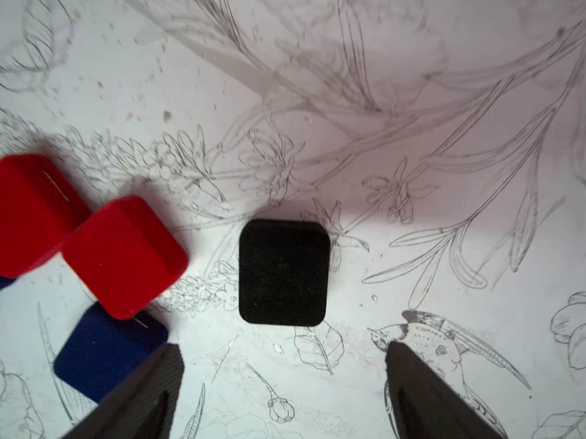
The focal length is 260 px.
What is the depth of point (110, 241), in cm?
15.2
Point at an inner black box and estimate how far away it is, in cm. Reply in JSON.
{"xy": [283, 248], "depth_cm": 14.8}
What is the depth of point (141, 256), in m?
0.153
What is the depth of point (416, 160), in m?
0.161
